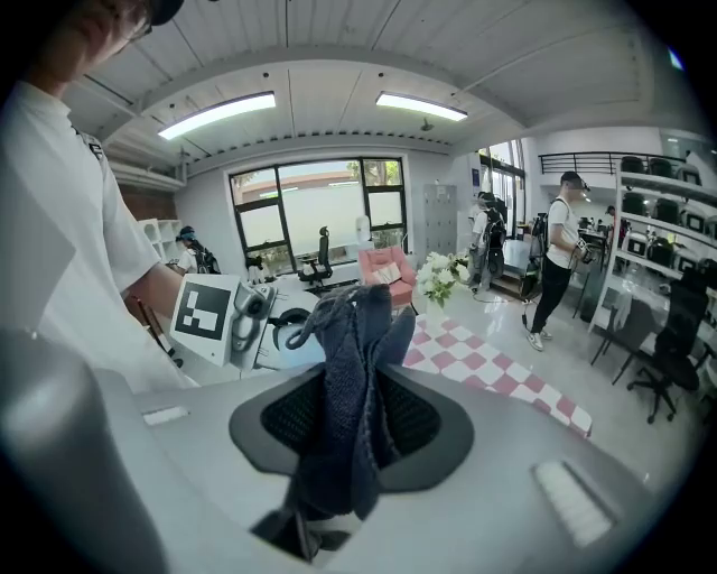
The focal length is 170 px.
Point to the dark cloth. (356,360)
